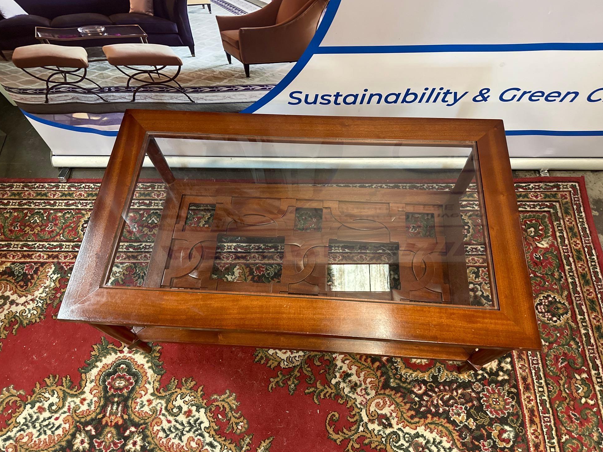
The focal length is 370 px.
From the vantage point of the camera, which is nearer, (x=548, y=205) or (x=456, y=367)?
(x=456, y=367)

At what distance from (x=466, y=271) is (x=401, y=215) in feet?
0.93

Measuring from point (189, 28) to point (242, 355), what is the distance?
1134 millimetres

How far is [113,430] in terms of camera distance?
125 centimetres

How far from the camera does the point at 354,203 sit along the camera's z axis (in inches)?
47.7

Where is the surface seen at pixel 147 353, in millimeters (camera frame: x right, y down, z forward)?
(-568, 471, 1357)

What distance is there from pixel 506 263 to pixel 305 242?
555 mm

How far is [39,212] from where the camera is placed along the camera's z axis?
1.69 m

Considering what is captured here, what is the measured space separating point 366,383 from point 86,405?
990 millimetres

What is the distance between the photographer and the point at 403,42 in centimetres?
116

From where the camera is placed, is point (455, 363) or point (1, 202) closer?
point (455, 363)

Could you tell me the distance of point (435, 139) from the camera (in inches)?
43.3

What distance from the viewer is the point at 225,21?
1.13 m

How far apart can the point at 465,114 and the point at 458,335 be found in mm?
981

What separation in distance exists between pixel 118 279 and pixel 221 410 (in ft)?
2.08

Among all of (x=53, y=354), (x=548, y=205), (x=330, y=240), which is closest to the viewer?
(x=330, y=240)

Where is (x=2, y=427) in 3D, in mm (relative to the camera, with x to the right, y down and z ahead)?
(-1032, 693, 1265)

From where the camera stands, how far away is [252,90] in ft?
4.39

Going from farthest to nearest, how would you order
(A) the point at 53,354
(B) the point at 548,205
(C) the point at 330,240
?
(B) the point at 548,205, (A) the point at 53,354, (C) the point at 330,240

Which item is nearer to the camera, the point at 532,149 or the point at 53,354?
the point at 53,354

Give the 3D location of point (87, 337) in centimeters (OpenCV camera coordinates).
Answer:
(-82, 43, 140)

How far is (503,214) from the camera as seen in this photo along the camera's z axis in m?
0.98

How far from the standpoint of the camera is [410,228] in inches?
45.8
